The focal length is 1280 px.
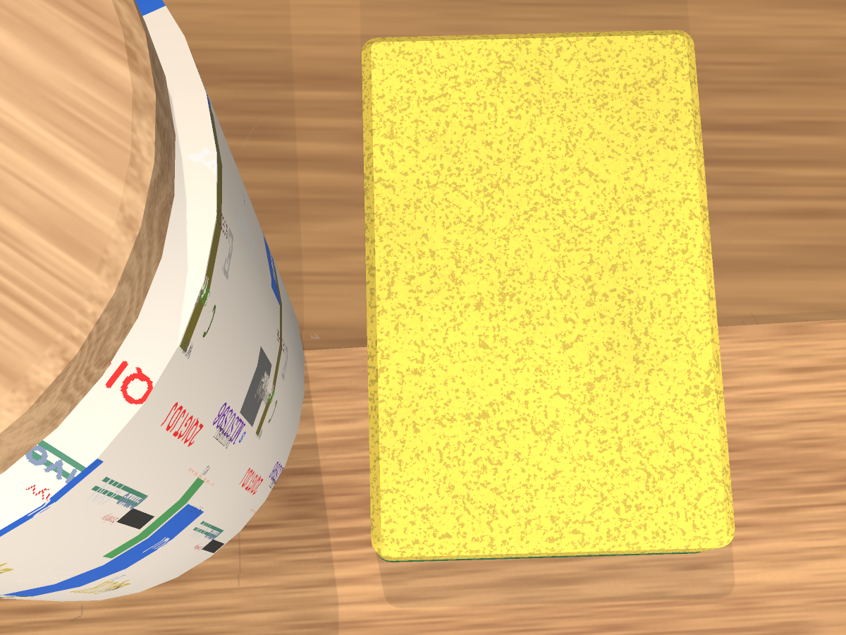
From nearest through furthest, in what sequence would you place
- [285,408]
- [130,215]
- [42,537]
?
[130,215] → [42,537] → [285,408]

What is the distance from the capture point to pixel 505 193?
0.255 meters

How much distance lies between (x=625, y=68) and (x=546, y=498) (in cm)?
8.9

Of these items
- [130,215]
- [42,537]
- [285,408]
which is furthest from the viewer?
[285,408]

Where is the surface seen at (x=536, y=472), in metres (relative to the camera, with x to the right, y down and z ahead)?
(0.022, 0.029, 0.242)

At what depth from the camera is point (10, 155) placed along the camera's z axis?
129 millimetres

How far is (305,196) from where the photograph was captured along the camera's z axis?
28.2 centimetres

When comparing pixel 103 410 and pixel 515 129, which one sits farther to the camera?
pixel 515 129

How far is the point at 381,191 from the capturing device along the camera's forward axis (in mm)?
255

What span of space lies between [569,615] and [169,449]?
0.396 ft

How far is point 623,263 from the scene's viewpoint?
9.91 inches

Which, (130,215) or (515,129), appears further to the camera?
(515,129)

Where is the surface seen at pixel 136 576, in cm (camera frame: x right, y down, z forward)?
(-5.1, 4.6, 22.7)

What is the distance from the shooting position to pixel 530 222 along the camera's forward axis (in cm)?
25.4

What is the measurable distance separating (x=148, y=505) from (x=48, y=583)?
26 mm

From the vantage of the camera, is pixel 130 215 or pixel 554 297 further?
pixel 554 297

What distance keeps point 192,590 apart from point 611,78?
0.135 metres

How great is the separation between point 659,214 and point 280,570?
105mm

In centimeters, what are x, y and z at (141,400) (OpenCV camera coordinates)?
(-3.2, 0.9, 14.3)

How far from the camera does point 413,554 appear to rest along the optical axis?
0.240 m

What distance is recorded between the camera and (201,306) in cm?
15.0

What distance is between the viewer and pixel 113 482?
155mm

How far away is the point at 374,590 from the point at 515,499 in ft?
0.132
